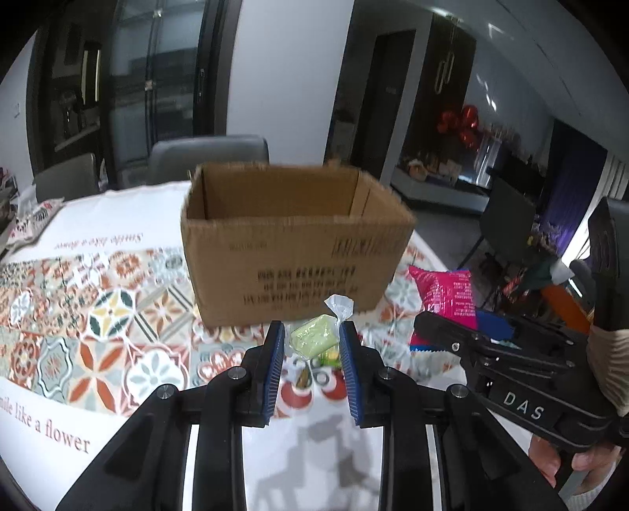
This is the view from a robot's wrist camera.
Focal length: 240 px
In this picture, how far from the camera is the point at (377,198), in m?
The point at (377,198) is at a depth of 0.309 m.
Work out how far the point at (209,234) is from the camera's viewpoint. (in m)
In camera coordinates, the point at (209,234) has a depth of 0.183 m.
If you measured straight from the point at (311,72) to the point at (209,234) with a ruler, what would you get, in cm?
The segment joining the point at (311,72) and the point at (209,234) has a length of 132.2 cm.
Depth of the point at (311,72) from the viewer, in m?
The depth of the point at (311,72) is 1.005 m.
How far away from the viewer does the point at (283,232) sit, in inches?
The z-distance from the camera to the point at (283,232) is 7.9 in.
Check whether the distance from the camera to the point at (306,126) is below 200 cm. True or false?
True.
